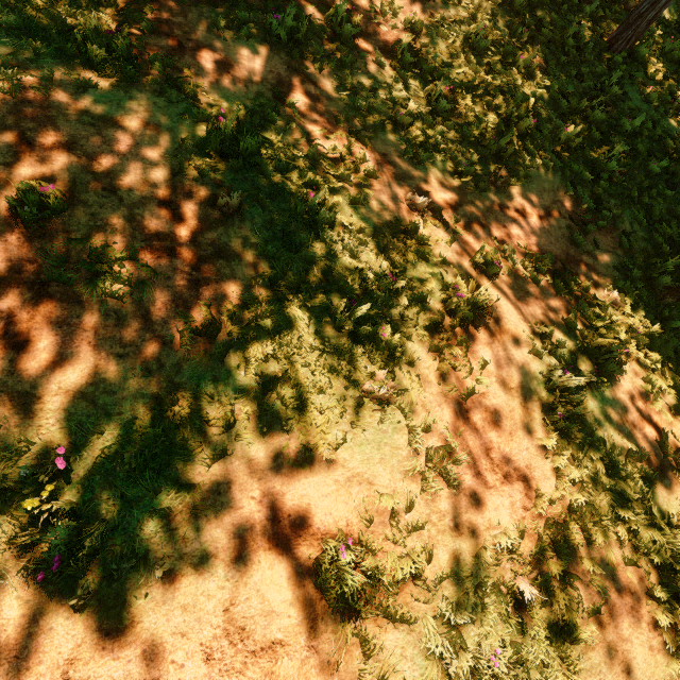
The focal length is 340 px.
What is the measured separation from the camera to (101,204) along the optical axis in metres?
3.93

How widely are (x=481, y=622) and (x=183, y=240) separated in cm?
522

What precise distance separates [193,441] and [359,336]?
215 cm

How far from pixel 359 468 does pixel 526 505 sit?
208 cm

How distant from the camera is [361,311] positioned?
4.01 metres

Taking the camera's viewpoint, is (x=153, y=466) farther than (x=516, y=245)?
No

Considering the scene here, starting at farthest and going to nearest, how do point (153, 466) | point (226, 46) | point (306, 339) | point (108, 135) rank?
point (226, 46) → point (108, 135) → point (306, 339) → point (153, 466)

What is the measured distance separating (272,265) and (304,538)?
3052 millimetres

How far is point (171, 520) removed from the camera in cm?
297

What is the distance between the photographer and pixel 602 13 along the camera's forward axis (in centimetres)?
878

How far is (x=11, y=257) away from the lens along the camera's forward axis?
3.43m

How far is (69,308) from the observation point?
3404 mm

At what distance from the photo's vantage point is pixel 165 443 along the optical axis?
310 cm

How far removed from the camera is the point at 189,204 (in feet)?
14.1

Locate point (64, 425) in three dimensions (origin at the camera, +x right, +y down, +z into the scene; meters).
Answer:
(-2.45, 0.76, 3.02)

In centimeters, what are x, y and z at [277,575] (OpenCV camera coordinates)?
(-56, 210, 304)

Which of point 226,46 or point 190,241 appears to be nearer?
point 190,241

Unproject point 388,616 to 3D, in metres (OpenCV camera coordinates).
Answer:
(0.45, 2.56, 3.14)

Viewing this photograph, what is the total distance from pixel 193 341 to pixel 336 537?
2.46m

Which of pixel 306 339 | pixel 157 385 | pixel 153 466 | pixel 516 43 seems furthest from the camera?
pixel 516 43

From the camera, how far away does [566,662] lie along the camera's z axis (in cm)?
347

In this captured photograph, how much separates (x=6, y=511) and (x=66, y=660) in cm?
119

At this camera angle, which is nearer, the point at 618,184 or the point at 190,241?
the point at 190,241
